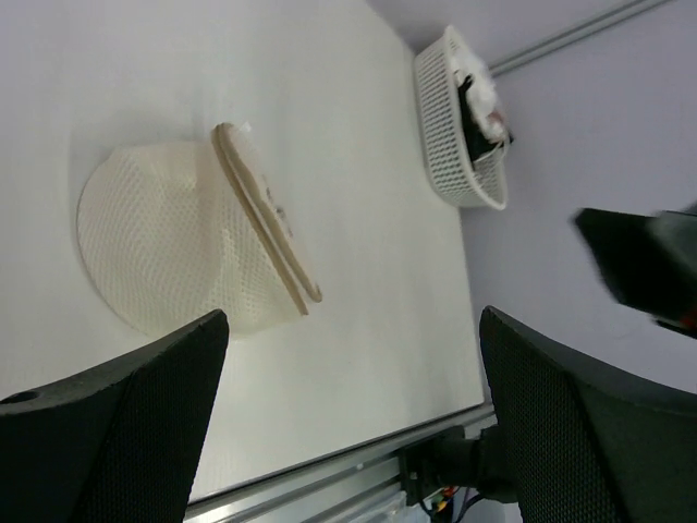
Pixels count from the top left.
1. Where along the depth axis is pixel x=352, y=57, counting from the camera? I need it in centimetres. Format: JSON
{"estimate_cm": 65.2}
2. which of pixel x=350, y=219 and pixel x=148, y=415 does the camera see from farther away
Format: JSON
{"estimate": "pixel x=350, y=219"}
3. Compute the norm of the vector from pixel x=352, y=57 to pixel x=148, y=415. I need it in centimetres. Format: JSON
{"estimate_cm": 66.1}
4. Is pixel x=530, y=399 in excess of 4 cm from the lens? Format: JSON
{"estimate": true}
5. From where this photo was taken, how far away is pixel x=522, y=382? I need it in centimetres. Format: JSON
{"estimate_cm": 11.0}
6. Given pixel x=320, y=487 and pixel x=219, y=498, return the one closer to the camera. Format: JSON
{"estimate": "pixel x=219, y=498"}
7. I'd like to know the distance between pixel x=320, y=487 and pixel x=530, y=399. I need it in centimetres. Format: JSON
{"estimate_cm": 39.0}
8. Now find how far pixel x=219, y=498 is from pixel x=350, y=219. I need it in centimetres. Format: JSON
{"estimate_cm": 34.7}
